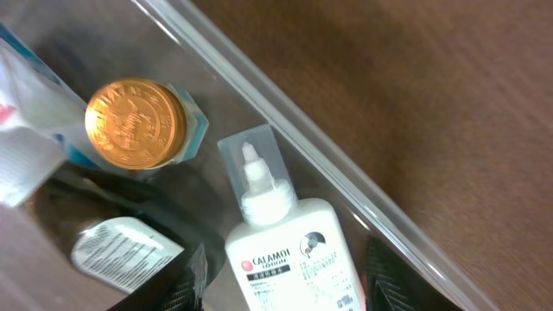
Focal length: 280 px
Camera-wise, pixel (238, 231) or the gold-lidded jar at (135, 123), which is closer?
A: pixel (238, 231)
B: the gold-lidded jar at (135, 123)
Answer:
B
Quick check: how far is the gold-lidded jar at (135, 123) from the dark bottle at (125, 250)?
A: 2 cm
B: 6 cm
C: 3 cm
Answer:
B
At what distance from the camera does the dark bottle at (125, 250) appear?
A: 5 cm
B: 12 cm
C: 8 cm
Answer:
B
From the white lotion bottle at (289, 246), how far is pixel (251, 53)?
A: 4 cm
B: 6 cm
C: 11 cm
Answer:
C
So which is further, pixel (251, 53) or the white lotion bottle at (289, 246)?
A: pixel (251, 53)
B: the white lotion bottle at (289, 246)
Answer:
A
